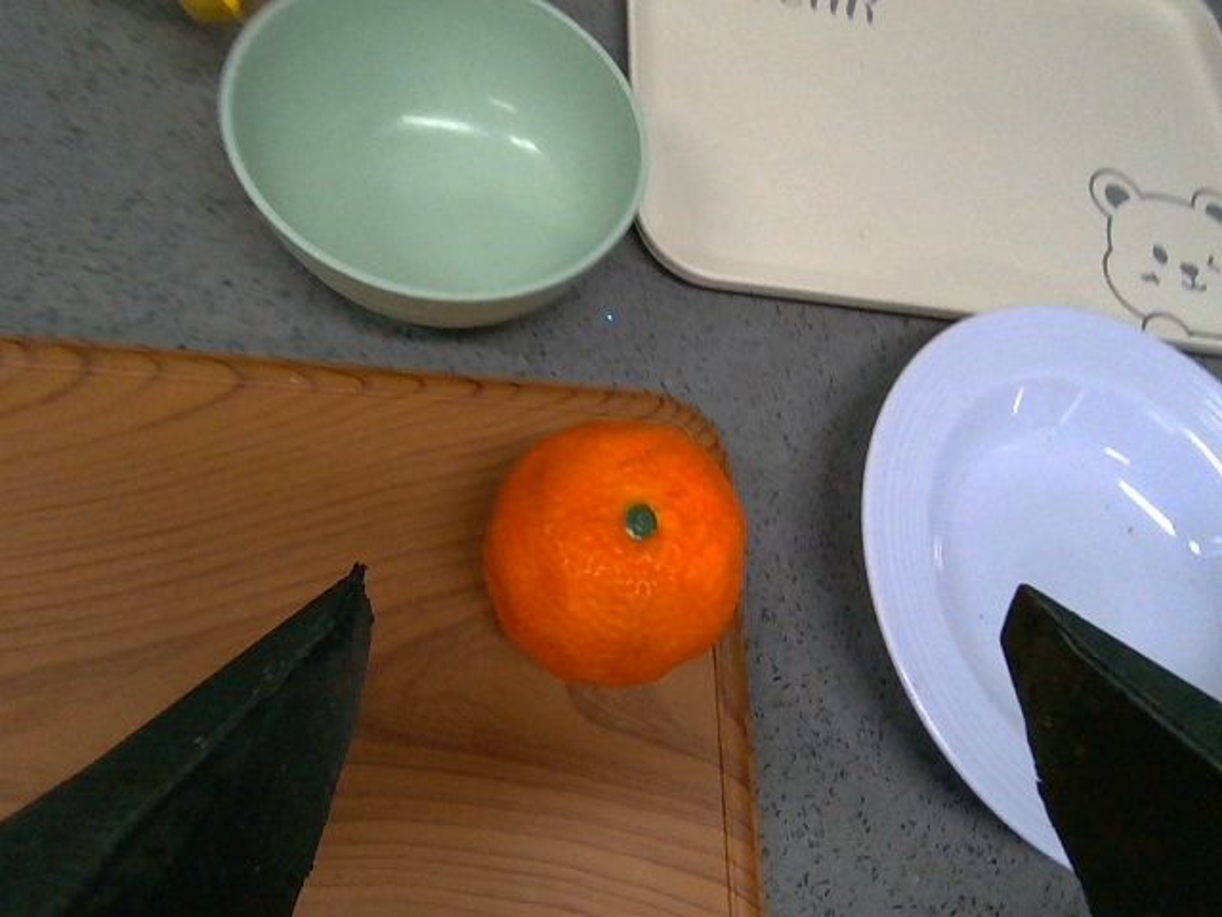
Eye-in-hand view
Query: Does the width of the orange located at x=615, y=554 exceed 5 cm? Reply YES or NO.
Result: YES.
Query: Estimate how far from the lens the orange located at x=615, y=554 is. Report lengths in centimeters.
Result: 18.2
